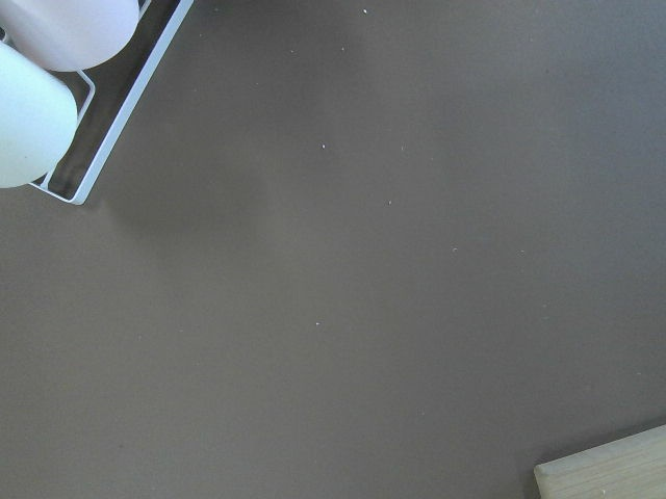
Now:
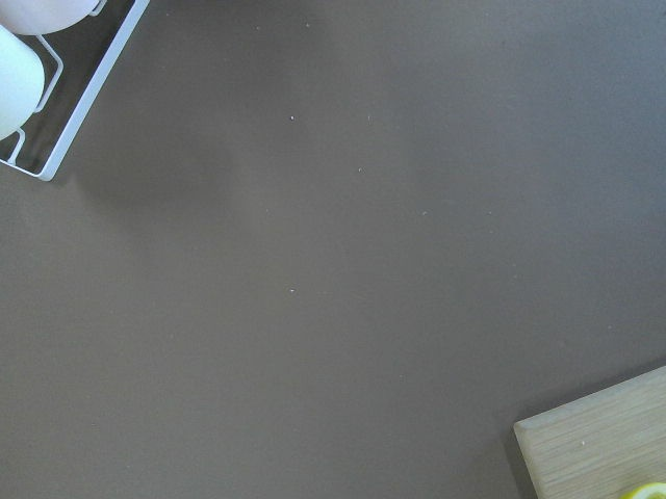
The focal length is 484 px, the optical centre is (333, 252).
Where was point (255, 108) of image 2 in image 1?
[286, 135]
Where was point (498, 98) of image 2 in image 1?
[539, 130]
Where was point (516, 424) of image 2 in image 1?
[537, 468]
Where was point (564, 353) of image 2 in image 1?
[591, 398]
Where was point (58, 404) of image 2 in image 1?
[88, 424]
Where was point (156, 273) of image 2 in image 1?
[184, 301]
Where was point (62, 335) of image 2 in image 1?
[92, 357]
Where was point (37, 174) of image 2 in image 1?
[70, 199]
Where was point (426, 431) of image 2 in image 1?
[445, 469]
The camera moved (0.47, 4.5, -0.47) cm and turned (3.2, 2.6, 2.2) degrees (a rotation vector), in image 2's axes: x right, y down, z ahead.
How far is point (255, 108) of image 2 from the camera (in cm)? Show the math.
In image 1: (286, 135)
Lens distortion: small
Corrected for the turn = (286, 135) rotated by (-3.2, -2.6, -2.2) degrees = (260, 165)
Disparity in y = 165 - 108 = 57 px
Pixels from centre = 165 - 252 = -87 px
Depth = (focal length * move down - pixels from centre * move ahead) / disparity = (484 * 4.5 - (-87) * (-0.47)) / 57 = (2178 - 40.89) / 57 = 2137.11 / 57 = 37.5 cm
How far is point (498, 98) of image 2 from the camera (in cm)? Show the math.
In image 1: (539, 130)
Lens distortion: small
Corrected for the turn = (539, 130) rotated by (-3.2, -2.6, -2.2) degrees = (507, 153)
Disparity in y = 153 - 98 = 55 px
Pixels from centre = 153 - 252 = -99 px
Depth = (focal length * move down - pixels from centre * move ahead) / disparity = (484 * 4.5 - (-99) * (-0.47)) / 55 = (2178 - 46.53) / 55 = 2131.47 / 55 = 38.8 cm
